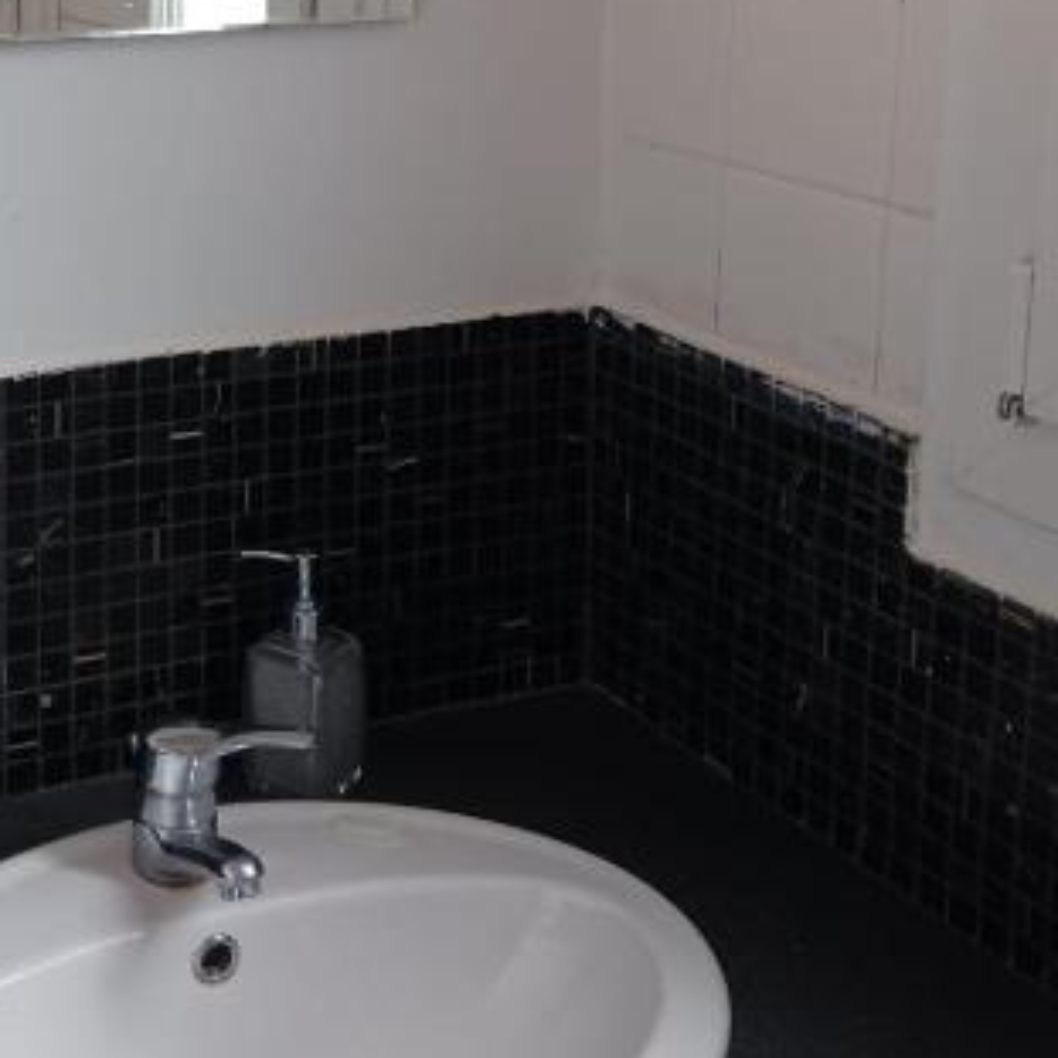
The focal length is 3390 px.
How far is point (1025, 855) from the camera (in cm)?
187.2
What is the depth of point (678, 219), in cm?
214.6
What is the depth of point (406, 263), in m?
2.170
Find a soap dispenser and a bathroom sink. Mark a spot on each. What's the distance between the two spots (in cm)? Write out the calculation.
Soap dispenser: at (304, 692), depth ≈ 204.6 cm
Bathroom sink: at (294, 1015), depth ≈ 194.7 cm
Difference in the image plane ≈ 17.0 cm
Depth difference = 204.6 - 194.7 = 9.9 cm
Distance = √(difference in the image plane² + depth difference²) = √(17.0² + 9.9²) = 19.7 cm
